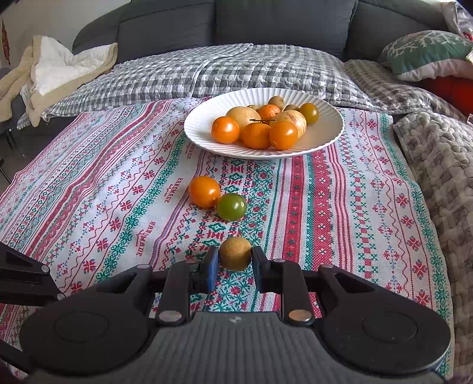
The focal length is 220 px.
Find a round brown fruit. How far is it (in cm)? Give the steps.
Pixel: (235, 250)
Edge pixels: (234, 270), (235, 236)
Span in the image = √((235 − 234)² + (270 − 236)²) = 34 px
Actual span ≈ 2.3 cm
Depth = focal length × actual span / span in the image = 220 × 2.3 / 34 = 14.9 cm
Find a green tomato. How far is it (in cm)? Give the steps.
Pixel: (232, 204)
Edge pixels: (216, 207), (246, 207)
Span in the image = 246 − 216 = 30 px
Actual span ≈ 2.7 cm
Depth = focal length × actual span / span in the image = 220 × 2.7 / 30 = 19.8 cm
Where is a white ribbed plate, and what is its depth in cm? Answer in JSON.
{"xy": [321, 133], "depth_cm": 24.7}
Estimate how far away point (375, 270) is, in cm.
14.8
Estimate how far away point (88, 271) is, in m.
0.174
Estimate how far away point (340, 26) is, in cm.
55.3
